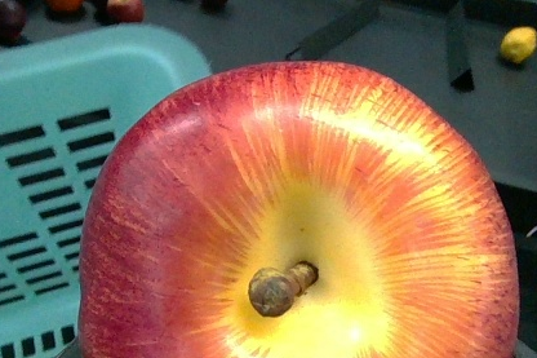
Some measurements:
**Question:** Test: the yellow fruit width greater than 4 cm? True or false?
**Answer:** true

